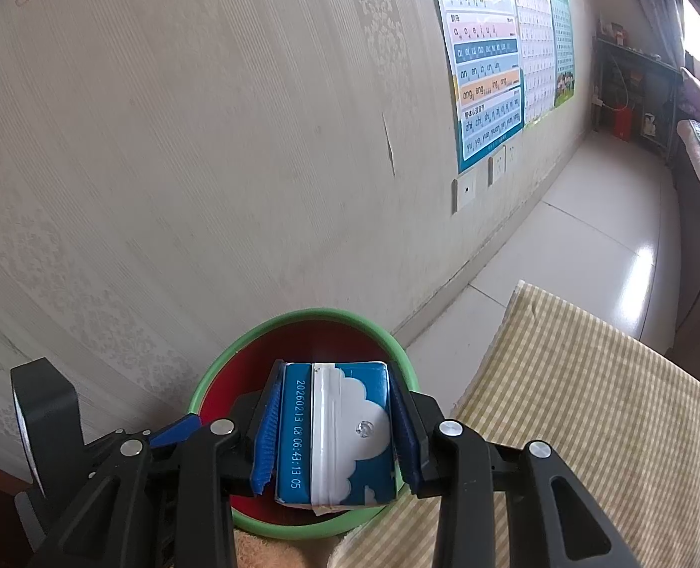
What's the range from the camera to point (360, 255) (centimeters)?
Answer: 52.2 cm
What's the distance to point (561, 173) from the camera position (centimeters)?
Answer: 115.4 cm
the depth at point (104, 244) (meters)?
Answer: 0.243 m
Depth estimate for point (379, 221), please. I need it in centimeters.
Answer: 51.4 cm
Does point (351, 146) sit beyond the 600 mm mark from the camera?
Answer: no
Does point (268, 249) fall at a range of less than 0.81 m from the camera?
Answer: yes
